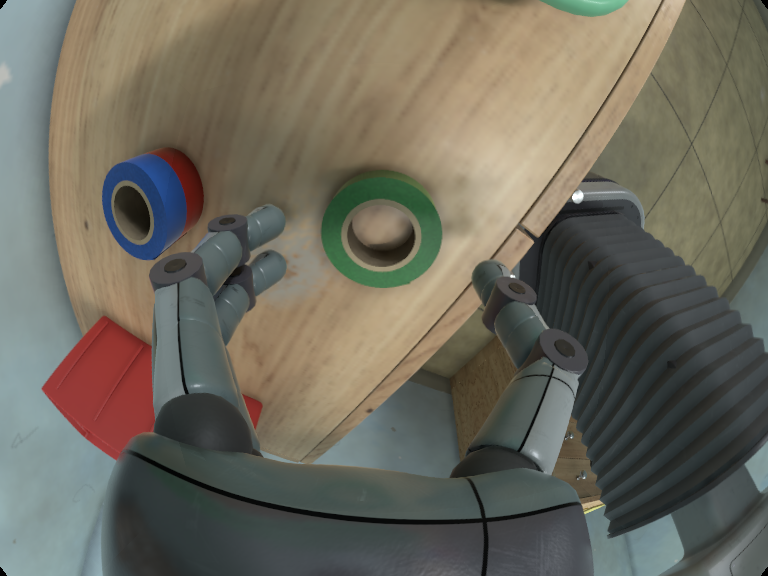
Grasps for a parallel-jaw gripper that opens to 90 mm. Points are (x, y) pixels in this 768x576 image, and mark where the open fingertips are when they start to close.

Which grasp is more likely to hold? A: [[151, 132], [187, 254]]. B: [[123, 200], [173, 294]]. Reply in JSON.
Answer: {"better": "A", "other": "slips"}

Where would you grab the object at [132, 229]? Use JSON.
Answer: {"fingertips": [[141, 139], [186, 252]]}

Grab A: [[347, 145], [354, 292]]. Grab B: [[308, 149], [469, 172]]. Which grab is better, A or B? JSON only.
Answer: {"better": "A", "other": "slips"}

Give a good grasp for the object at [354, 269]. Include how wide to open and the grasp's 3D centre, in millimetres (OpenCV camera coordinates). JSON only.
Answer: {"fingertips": [[308, 218], [455, 236]], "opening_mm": 83, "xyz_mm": [-1, -34, 154]}

